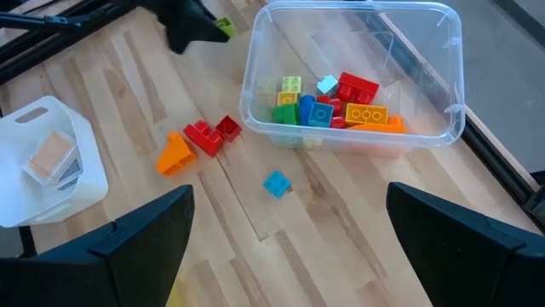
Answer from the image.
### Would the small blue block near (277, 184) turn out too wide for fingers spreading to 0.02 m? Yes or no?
Yes

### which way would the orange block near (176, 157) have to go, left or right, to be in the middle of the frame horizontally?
right

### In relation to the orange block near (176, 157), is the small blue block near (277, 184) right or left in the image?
right

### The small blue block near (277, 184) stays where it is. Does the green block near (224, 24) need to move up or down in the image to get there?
down

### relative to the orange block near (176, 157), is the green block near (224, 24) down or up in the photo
up

